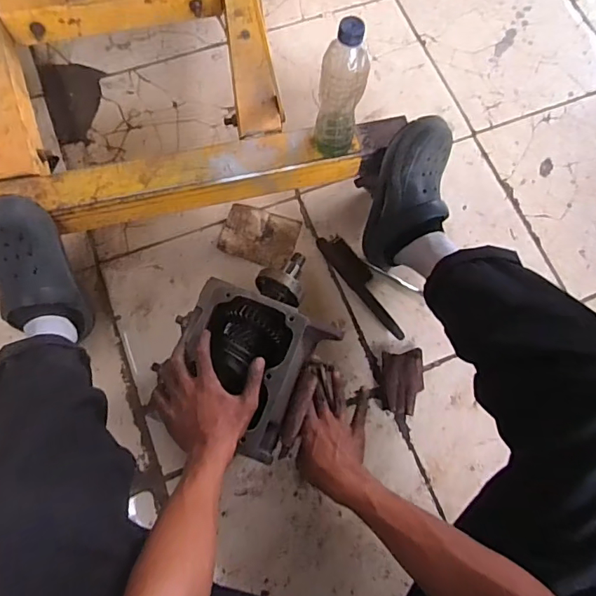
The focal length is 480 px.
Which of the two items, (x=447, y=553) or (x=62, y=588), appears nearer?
(x=62, y=588)

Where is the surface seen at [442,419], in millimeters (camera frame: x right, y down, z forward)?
(251, 211, 838)

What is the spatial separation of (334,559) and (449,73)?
39.11 inches

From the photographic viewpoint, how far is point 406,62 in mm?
1068

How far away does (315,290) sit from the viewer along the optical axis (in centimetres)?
90.4

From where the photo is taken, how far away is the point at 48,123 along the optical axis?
3.179 ft

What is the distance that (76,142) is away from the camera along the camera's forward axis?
96.7cm

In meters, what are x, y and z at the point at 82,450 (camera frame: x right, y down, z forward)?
(-0.223, 0.158, 0.500)

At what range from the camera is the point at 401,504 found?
518 mm

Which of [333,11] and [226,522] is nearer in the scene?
[226,522]

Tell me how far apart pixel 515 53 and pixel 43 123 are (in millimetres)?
1022

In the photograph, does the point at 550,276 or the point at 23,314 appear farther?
the point at 550,276

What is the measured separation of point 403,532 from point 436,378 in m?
0.40

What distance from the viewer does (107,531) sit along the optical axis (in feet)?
1.38

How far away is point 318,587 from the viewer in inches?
29.56

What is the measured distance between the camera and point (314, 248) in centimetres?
91.9

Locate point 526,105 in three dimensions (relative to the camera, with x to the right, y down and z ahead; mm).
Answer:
(496, -417, 1046)

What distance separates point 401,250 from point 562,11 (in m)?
0.79

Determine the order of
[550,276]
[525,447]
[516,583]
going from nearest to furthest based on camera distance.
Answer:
[516,583] < [525,447] < [550,276]

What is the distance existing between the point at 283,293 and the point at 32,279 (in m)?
0.37

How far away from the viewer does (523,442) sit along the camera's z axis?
0.56 m

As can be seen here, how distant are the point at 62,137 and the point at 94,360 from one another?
0.46 meters

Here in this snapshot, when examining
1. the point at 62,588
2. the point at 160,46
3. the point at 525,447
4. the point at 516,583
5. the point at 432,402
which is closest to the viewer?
the point at 62,588
